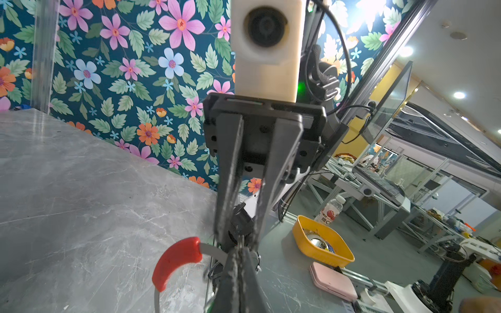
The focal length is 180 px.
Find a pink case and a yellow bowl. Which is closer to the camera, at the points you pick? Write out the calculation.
Pink case: at (329, 281), depth ≈ 57.8 cm
Yellow bowl: at (343, 258), depth ≈ 65.6 cm
Comparison: 57.8 < 65.6
Closer to the camera: pink case
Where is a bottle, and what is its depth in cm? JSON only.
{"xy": [331, 211], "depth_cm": 83.9}
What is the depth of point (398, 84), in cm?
49.7
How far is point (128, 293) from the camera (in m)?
0.331
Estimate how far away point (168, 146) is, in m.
0.726
